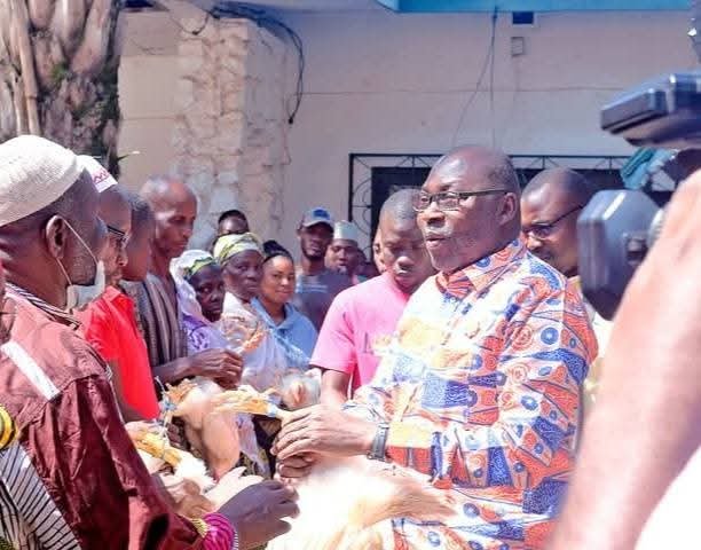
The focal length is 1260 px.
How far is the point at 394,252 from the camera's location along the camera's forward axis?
5.29 m

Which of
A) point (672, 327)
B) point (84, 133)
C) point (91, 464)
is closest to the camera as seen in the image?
point (672, 327)

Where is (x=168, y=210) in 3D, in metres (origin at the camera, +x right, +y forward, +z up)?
(-0.76, 5.24, 0.27)

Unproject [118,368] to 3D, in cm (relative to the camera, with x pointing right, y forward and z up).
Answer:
(-69, 373, -28)

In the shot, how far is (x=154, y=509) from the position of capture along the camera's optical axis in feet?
7.51

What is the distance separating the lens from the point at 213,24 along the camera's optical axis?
9.28 m

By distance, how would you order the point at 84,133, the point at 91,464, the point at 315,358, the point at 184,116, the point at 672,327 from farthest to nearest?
1. the point at 184,116
2. the point at 84,133
3. the point at 315,358
4. the point at 91,464
5. the point at 672,327

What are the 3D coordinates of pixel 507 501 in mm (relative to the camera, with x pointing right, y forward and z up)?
(362, 2885, -520)

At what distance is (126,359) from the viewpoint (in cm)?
379

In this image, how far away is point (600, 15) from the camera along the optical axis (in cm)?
982

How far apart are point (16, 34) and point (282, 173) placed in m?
3.36

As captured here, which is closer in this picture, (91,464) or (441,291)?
(91,464)

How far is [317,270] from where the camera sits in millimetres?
8500

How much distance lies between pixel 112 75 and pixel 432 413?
5280 millimetres

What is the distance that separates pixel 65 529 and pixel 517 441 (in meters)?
1.08

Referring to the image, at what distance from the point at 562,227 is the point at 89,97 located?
3915 millimetres

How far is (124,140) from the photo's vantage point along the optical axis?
9961 millimetres

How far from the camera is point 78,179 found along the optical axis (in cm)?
266

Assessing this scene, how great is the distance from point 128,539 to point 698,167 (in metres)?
1.47

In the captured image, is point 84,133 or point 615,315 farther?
point 84,133

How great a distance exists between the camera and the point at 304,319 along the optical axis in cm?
710

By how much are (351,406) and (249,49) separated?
6.37m

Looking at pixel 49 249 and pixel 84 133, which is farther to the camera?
pixel 84 133
